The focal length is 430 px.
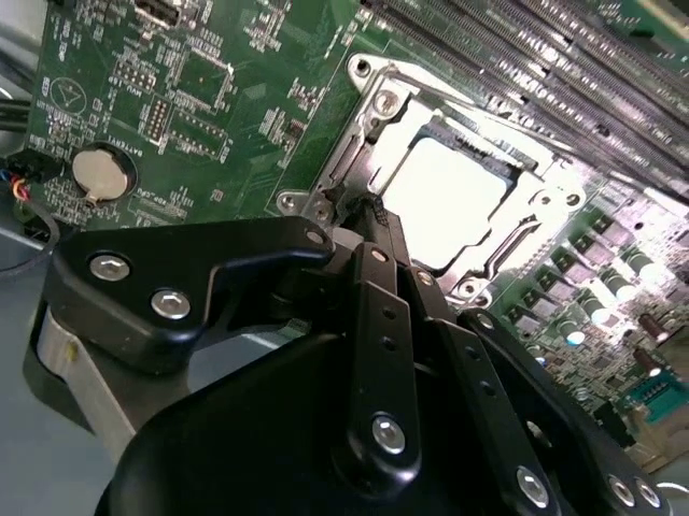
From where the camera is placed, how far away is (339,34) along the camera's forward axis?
13.7cm

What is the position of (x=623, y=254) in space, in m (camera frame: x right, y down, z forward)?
(0.117, 0.000, 0.177)

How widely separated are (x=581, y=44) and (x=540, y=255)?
8.0cm

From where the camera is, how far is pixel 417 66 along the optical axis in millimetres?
140

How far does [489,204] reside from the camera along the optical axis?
15.9 centimetres

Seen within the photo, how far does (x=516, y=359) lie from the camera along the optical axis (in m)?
0.110

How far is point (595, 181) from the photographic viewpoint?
6.32 inches

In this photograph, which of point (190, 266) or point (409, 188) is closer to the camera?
point (190, 266)

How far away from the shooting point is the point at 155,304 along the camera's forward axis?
72mm

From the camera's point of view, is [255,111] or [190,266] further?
[255,111]

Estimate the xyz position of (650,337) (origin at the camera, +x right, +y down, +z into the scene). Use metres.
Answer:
(0.144, 0.039, 0.198)

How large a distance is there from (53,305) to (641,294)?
214 millimetres

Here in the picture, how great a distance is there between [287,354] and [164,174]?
0.365ft

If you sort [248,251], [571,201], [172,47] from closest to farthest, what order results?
[248,251] < [172,47] < [571,201]

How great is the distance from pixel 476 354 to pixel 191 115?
0.406 feet

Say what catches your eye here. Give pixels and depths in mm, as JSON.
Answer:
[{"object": "green motherboard", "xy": [194, 97], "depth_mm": 148}, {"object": "metal-framed socket", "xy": [370, 92], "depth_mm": 141}]

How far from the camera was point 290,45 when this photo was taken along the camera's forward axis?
139 millimetres

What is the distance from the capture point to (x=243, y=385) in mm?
71
